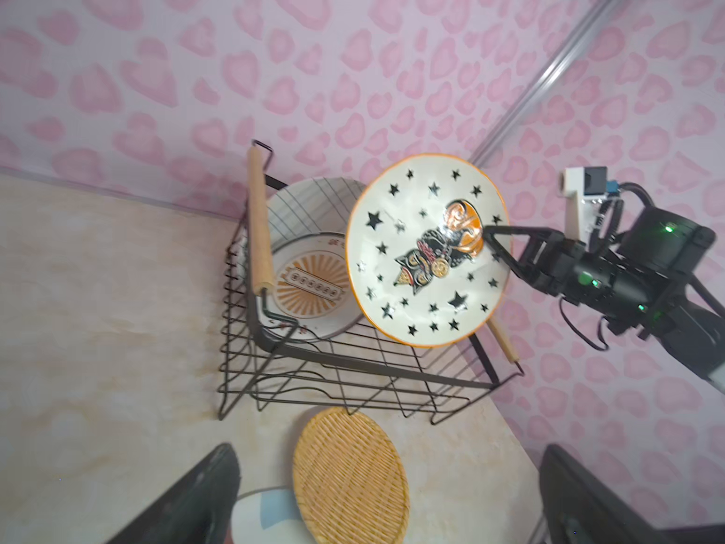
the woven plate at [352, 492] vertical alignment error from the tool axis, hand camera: Down: 0.321 metres.
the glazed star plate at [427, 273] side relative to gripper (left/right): Right.
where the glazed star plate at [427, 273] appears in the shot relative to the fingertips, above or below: Above.
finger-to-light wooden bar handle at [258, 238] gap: 0.257 metres.
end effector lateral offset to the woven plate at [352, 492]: Left: 0.039 metres.
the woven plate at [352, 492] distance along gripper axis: 0.189 metres.
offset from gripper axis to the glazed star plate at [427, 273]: Right: 0.057 metres, then down: 0.079 metres.
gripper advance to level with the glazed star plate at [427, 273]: 0.294 metres.
